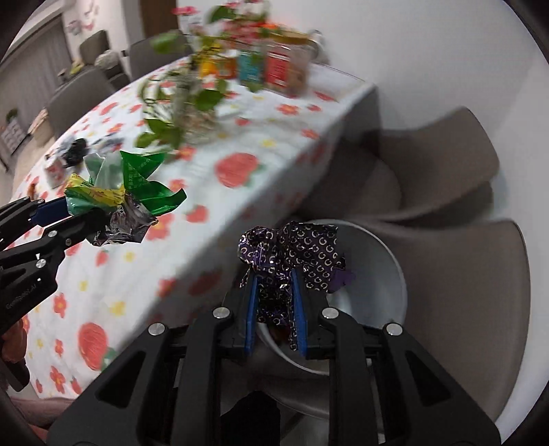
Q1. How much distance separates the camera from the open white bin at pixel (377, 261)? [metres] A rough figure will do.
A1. 0.33m

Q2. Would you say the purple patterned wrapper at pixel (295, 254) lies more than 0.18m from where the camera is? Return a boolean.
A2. false

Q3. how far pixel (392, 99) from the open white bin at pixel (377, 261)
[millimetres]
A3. 681mm

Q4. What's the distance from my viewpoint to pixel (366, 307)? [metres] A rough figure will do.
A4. 0.38m

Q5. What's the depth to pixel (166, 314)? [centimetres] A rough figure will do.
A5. 26cm

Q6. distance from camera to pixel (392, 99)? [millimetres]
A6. 630mm

